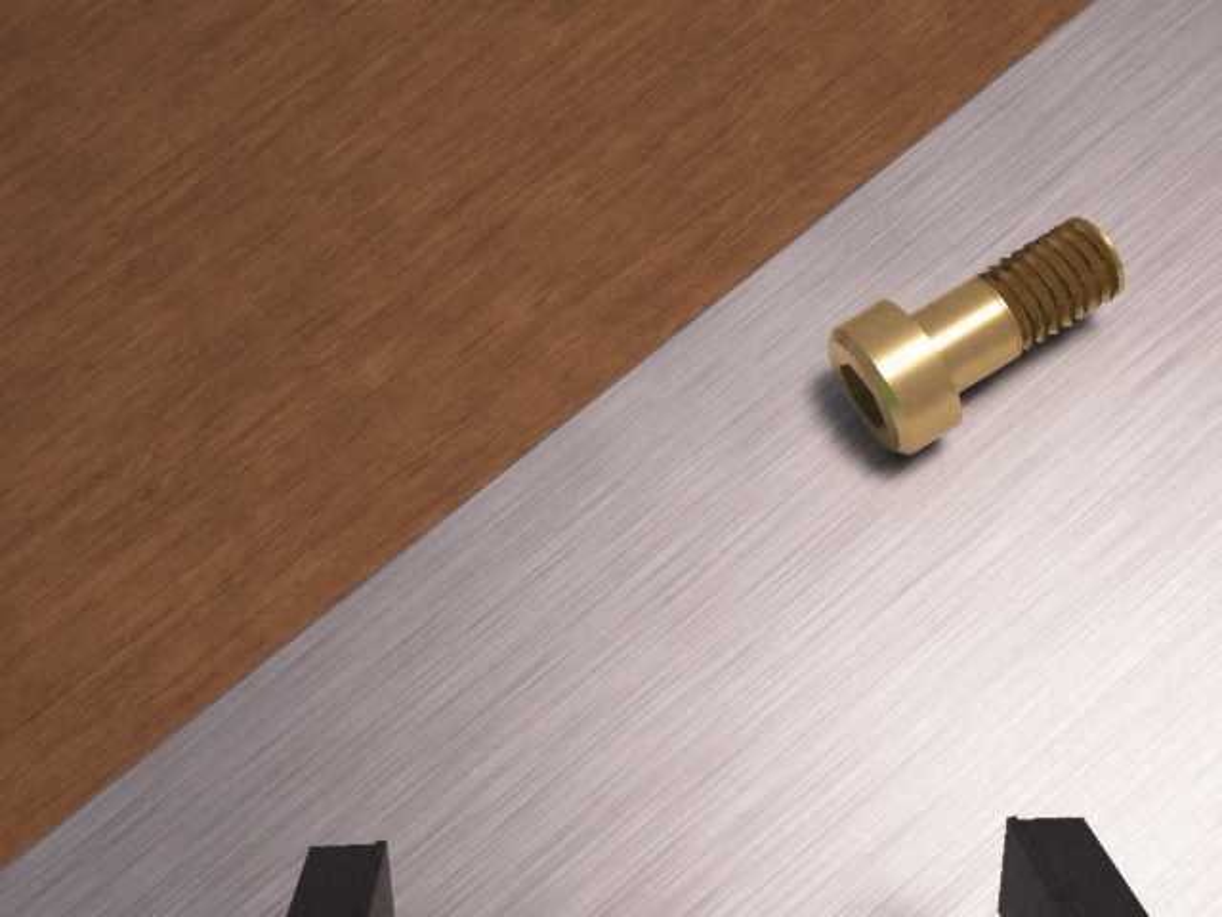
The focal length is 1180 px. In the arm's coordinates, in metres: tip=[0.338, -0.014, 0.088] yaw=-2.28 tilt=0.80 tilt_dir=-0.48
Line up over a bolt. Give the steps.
Bolt: at (969, 333)
Spot straight below the gripper: (765, 916)
Gap right in the image ~ 0.043 m
Gap up in the image ~ 0.084 m
Image right, in the arm's axes = (cos(yaw), sin(yaw)) = (cos(-2.28), sin(-2.28)) = (-0.651, -0.759)
Image up, in the arm's axes = (-sin(yaw), cos(yaw)) = (0.759, -0.651)
Move = gap right * image right + gap up * image up = 0.043 * (-0.651, -0.759) + 0.084 * (0.759, -0.651) = (0.036, -0.087) m
New position = tip + move = (0.338, -0.014) + (0.036, -0.087) = (0.374, -0.101) m
Distance to move = sqrt(0.036**2 + (-0.087)**2) = 0.094 m
Already lined up (within 0.02 m)? 0.094 >= 0.02, so no
